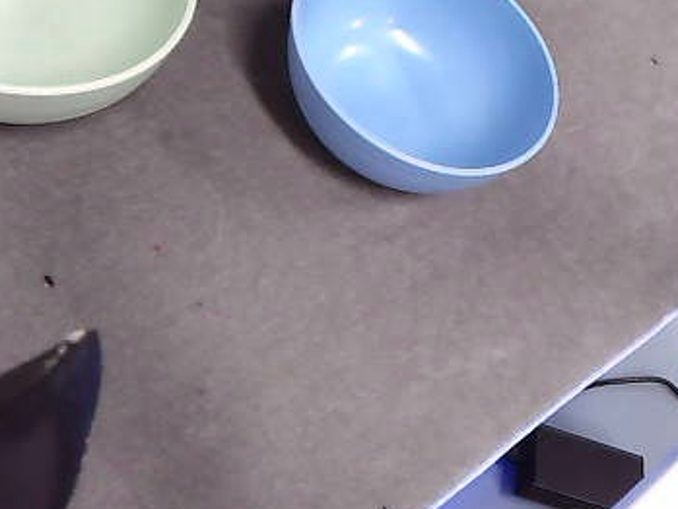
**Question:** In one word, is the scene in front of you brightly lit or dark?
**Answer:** Bright

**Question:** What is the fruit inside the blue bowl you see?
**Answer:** None; the blue bowl looks empty.

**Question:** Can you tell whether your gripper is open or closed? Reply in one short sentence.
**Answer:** No, too little of the gripper is in view to tell.

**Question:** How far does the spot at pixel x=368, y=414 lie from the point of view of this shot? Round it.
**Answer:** Looks like 15 in.

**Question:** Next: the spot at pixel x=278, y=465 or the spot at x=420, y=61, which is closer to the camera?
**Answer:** The spot at pixel x=278, y=465 is nearer.

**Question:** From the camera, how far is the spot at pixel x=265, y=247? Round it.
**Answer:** 15 in.

